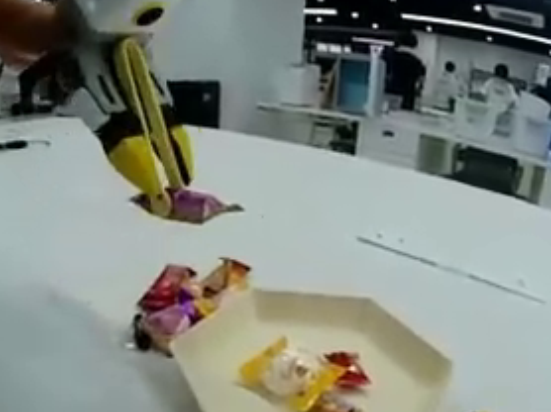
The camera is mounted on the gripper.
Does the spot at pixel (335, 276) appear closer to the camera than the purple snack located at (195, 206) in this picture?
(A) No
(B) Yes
A
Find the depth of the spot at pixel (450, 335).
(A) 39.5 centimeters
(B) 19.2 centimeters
A
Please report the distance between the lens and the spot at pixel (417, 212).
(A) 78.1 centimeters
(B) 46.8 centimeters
A
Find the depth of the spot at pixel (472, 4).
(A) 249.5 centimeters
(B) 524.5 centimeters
B
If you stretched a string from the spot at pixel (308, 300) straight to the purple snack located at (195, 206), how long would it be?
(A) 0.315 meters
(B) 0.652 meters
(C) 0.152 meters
C
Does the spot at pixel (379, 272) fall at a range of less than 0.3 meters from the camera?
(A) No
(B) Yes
A
